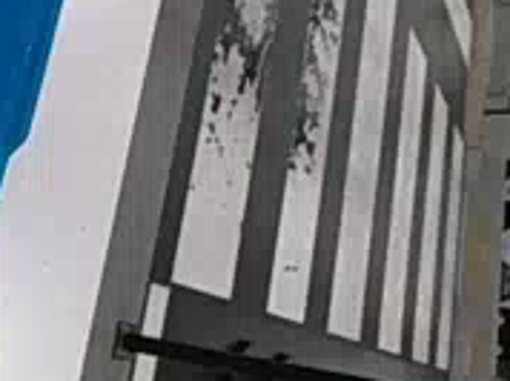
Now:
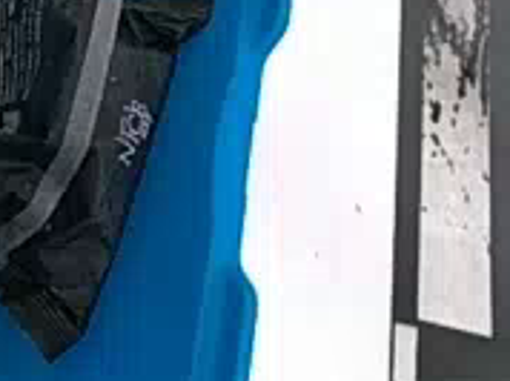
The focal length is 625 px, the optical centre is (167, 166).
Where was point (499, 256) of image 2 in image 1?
[248, 233]
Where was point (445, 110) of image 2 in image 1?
[224, 102]
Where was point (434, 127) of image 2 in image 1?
[212, 117]
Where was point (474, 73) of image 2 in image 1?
[254, 73]
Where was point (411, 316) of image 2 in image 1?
[166, 279]
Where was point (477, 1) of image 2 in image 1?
[267, 10]
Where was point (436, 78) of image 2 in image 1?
[222, 74]
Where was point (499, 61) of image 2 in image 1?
[276, 67]
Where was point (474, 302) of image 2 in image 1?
[220, 270]
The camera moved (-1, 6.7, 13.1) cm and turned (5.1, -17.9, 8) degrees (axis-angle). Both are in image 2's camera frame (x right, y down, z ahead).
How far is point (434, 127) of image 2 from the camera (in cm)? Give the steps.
Same point in image 1: (212, 117)
Lens distortion: small
Without the rotation = (212, 117) rotated by (-5.1, 17.9, -8) degrees = (415, 151)
Parallax in y = 151 - 127 = 24 px
Pixels from centre = 151 - 166 = -15 px
Depth = (focal length * move down - pixels from centre * move ahead) / parallax = (625 * 6.7 - (-15) * 13.1) / 24 = (4187.5 - (-196.5)) / 24 = 4384 / 24 = 182.7 cm
